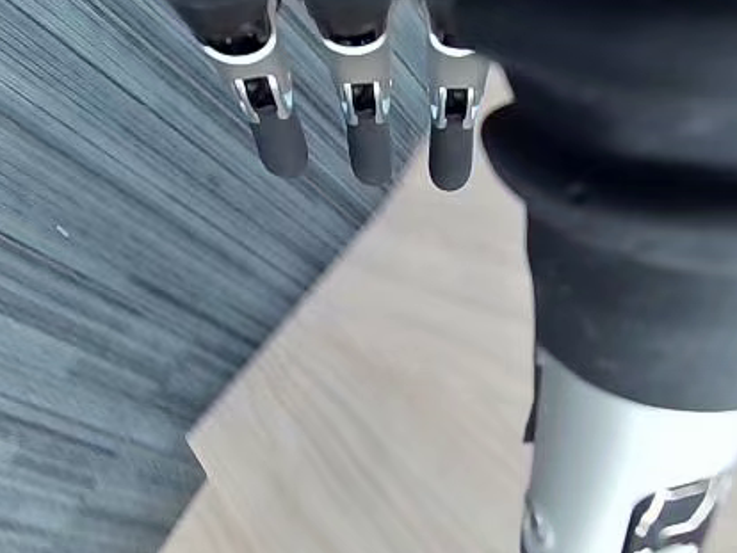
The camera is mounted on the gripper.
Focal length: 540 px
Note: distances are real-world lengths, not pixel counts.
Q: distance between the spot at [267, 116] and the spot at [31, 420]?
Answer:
58.2 centimetres
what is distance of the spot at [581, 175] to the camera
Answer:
5.6 centimetres
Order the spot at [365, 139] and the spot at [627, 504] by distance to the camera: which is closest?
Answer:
the spot at [627, 504]
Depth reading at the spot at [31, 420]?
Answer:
61.2 centimetres
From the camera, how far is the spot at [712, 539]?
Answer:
28.3 centimetres
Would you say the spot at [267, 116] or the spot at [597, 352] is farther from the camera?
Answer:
the spot at [267, 116]
